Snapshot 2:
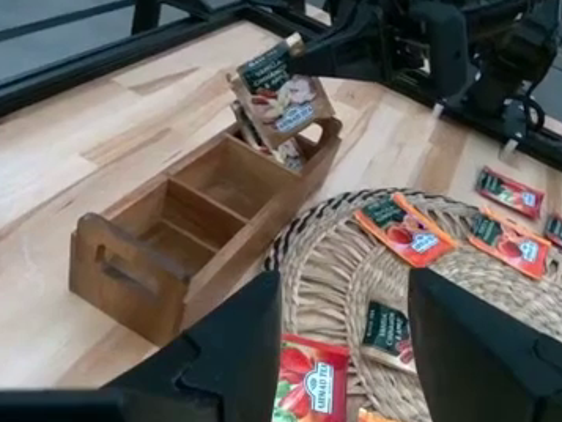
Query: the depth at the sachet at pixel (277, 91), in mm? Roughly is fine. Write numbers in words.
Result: four hundred five millimetres
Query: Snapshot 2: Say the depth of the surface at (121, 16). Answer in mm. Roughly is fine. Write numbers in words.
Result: two thousand five hundred twenty-two millimetres
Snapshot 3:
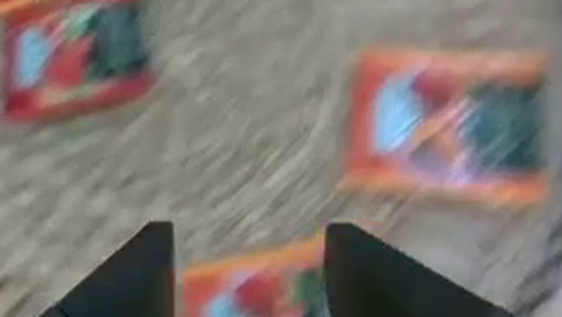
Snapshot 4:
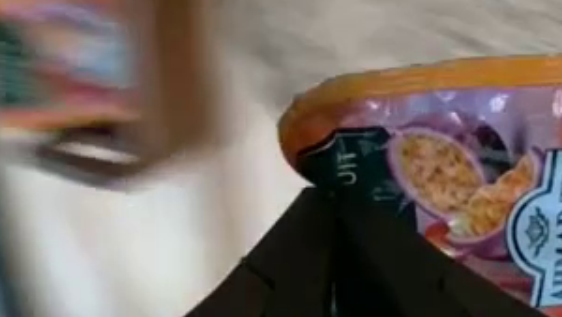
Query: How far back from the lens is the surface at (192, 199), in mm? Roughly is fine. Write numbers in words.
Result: three hundred twenty-four millimetres
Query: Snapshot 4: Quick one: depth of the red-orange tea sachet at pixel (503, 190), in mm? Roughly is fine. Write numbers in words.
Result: one hundred eight millimetres
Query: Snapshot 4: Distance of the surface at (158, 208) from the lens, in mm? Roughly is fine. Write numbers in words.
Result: three hundred forty-two millimetres
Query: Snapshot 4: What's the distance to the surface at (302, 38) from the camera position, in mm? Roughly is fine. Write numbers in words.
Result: two hundred forty-six millimetres
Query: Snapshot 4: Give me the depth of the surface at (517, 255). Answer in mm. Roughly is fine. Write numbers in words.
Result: one hundred fifteen millimetres
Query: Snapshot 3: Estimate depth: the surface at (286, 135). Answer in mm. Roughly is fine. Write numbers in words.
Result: two hundred ninety-nine millimetres
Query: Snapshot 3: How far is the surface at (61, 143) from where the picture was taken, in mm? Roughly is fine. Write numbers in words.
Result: three hundred five millimetres
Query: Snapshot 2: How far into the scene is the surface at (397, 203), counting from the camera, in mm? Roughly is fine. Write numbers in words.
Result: four hundred seventy millimetres
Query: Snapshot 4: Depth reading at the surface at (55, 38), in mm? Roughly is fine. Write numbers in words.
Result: two hundred fifty-five millimetres
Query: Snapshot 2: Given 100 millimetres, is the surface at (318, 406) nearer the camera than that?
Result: no
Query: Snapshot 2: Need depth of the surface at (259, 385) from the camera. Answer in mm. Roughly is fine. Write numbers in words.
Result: eighty-one millimetres
